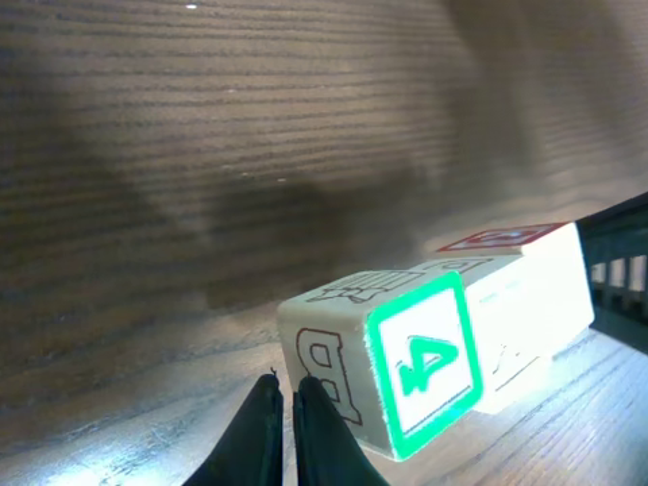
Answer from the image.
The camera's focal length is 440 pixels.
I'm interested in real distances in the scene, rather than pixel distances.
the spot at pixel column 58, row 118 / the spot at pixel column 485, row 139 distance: 182 mm.
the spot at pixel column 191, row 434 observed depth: 118 mm.
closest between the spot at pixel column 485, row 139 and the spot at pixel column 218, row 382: The spot at pixel column 218, row 382.
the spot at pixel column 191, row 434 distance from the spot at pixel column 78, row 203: 69 mm.
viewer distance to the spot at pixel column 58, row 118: 102 mm.
